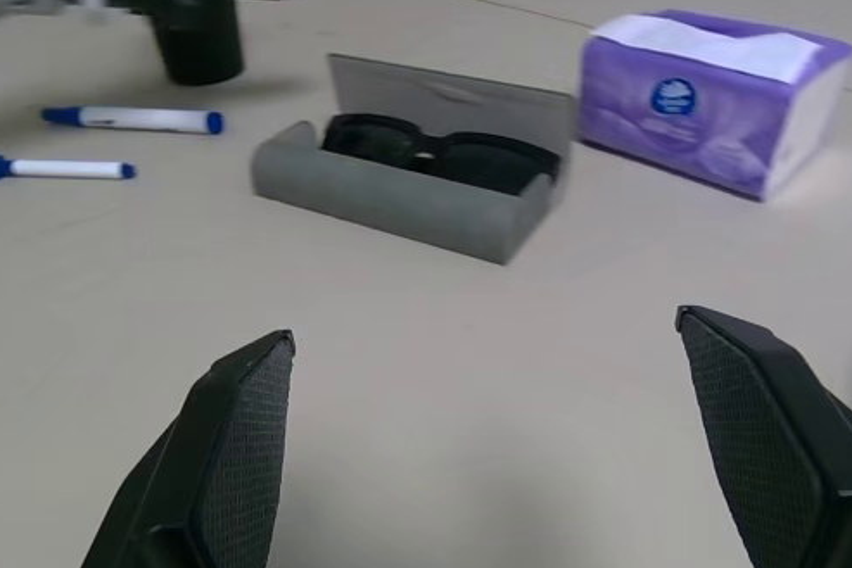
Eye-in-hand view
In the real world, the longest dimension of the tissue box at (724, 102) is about 14.5cm.
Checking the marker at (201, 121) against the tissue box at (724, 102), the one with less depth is the tissue box.
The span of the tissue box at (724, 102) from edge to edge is 9.3cm.
